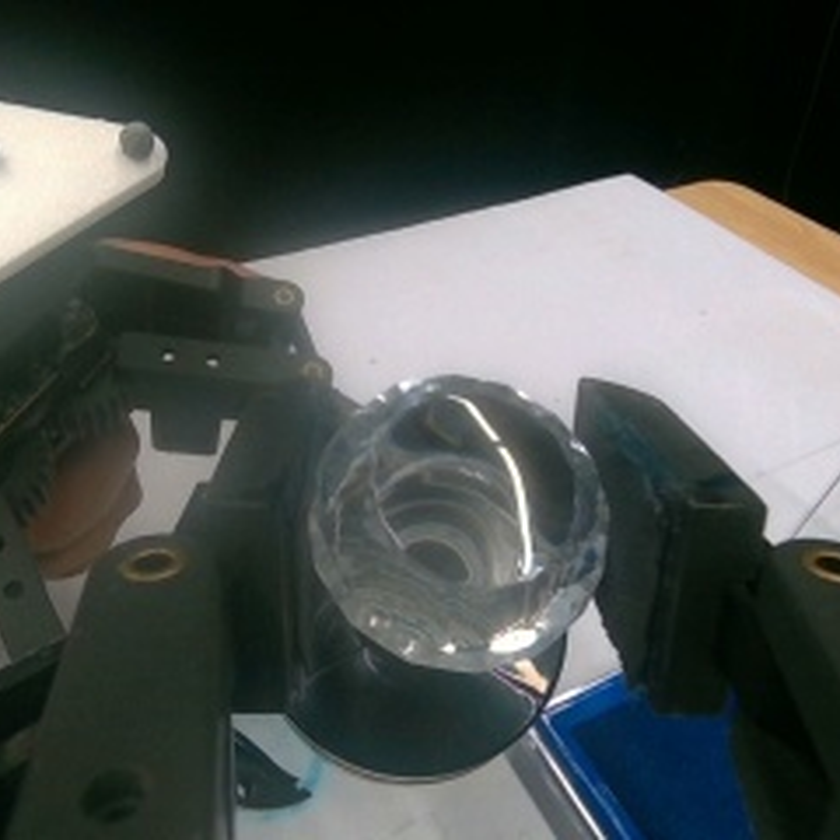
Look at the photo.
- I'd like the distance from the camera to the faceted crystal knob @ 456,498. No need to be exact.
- approx. 9 cm
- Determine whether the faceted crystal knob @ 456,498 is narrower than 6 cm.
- yes
